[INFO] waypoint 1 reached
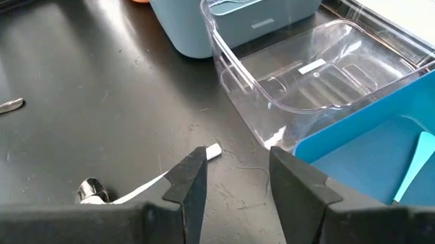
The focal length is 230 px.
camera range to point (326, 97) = 29 cm
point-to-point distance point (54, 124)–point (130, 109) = 10 cm
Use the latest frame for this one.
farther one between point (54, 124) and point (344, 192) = point (54, 124)
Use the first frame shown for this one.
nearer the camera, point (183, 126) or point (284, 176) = point (284, 176)
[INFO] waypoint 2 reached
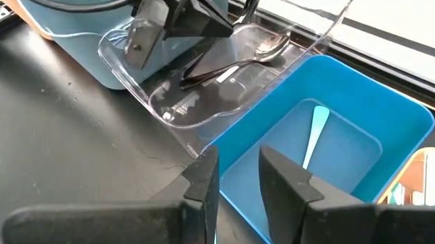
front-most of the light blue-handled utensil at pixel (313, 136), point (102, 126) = the light blue-handled utensil at pixel (313, 136)
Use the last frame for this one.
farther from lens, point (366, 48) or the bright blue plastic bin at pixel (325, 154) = point (366, 48)
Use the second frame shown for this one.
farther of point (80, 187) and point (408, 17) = point (408, 17)
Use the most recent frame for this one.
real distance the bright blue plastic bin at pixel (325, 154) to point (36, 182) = 35 cm
